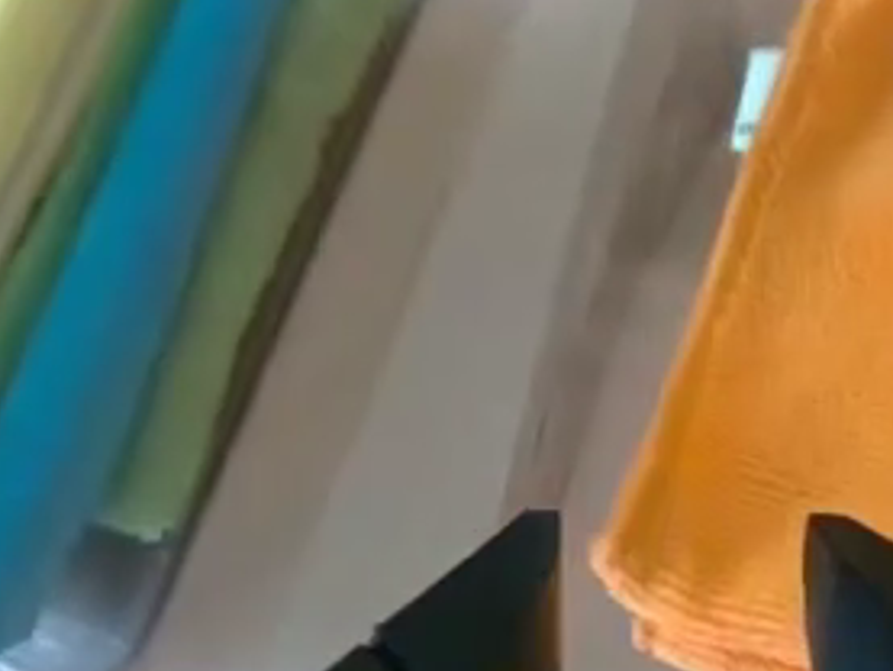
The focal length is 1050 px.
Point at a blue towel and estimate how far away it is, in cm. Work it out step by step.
Position in the image: (53, 443)
Edges: (88, 209), (195, 253)
Apparent size = √((195 - 88)² + (253 - 209)²) = 116 px
Physical size ≈ 2.3 cm
Distance = focal length × physical size / apparent size = 1050 × 2.3 / 116 = 20.8 cm
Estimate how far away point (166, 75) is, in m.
0.21
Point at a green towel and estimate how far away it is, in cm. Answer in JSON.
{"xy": [346, 8], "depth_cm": 24.9}
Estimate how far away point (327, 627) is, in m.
0.23
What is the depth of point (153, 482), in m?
0.24
